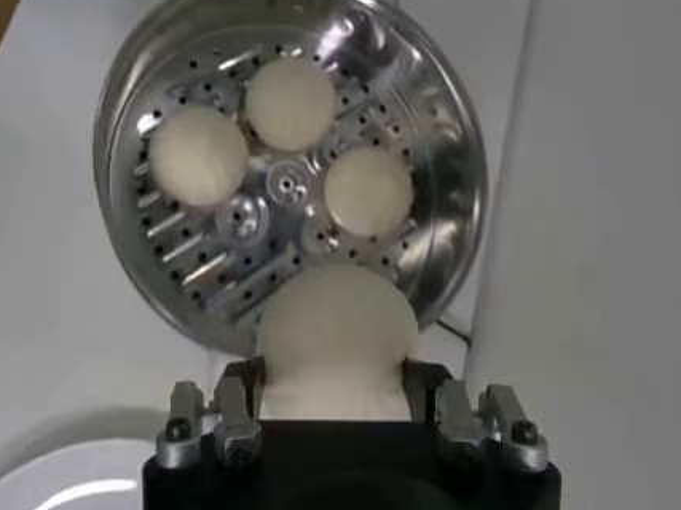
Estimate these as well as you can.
pixel (436,171) distance to camera: 0.470 meters
pixel (163,391) distance to camera: 0.518 meters
pixel (562,360) distance to camera: 0.507 meters
pixel (300,196) distance to camera: 0.439 meters
pixel (383,47) distance to camera: 0.449 meters
